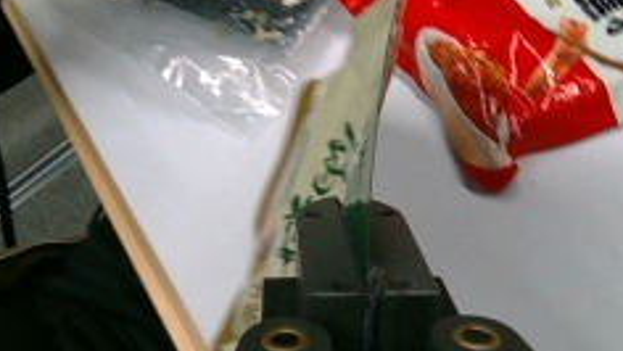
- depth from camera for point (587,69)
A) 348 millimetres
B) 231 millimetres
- B
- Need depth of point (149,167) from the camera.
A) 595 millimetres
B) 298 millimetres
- B
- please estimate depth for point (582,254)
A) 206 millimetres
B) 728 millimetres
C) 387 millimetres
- A
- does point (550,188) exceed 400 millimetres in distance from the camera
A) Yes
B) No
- B
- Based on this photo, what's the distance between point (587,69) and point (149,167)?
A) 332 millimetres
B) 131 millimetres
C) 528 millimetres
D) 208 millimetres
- D
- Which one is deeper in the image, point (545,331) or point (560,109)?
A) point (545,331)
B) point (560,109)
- B
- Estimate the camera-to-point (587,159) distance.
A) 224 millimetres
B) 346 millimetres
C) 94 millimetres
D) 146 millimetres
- A
